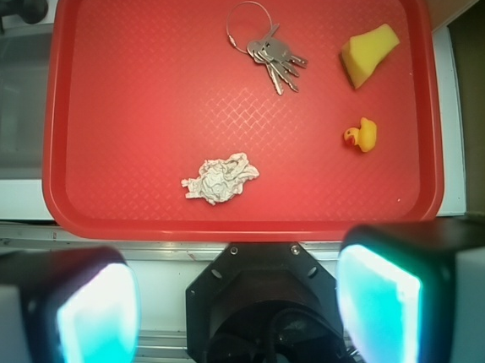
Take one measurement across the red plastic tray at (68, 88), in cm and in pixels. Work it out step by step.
True size ≈ 41.3 cm
Opposite edges: (46, 101), (438, 101)
Size in pixels = 438 - 46 = 392 px
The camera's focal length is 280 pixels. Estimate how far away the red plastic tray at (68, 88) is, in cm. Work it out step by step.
Distance from the camera = focal length × true size / size in pixels = 280 × 41.3 / 392 = 29.5 cm
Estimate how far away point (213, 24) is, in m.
0.299
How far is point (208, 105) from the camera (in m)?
0.293
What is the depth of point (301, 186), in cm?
29.0
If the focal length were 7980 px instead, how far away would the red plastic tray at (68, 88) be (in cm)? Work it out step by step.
Distance from the camera = focal length × true size / size in pixels = 7980 × 41.3 / 392 = 840.8 cm
